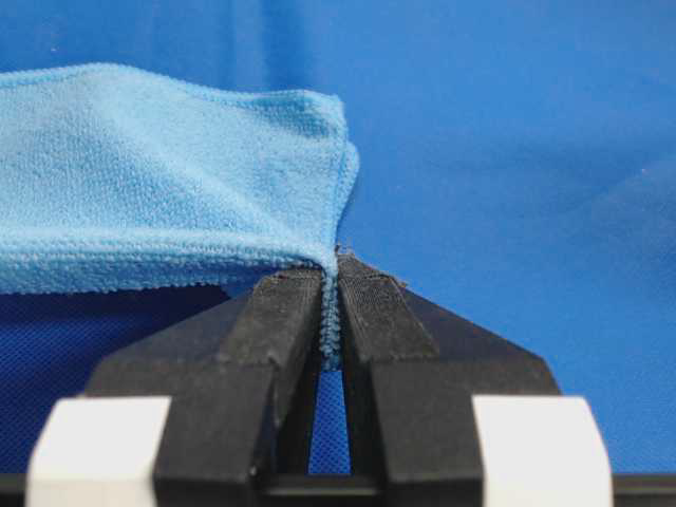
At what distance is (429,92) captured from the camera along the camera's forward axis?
0.853 ft

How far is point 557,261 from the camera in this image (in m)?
0.23

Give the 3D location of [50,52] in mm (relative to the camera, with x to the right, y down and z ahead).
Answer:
(-103, -74, 251)

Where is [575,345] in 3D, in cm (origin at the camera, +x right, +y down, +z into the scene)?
(8.1, 3.2, 21.9)

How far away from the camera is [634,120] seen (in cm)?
26.5

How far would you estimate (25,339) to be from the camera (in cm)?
18.5

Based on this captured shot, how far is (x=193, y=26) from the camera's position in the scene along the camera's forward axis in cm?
26.3

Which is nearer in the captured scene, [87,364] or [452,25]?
[87,364]

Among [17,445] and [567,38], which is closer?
[17,445]

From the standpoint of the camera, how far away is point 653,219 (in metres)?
0.24

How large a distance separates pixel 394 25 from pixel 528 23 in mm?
58

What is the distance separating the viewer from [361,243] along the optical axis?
22.7 cm

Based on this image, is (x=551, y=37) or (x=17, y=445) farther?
(x=551, y=37)

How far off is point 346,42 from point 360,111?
0.03 m

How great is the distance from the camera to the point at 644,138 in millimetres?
262

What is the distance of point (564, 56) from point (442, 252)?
0.11m

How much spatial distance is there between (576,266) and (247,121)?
0.12 metres

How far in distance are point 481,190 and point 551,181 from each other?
28mm

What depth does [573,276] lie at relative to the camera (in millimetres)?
231

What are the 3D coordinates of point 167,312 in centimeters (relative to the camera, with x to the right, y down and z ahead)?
(-4.6, 1.8, 19.4)
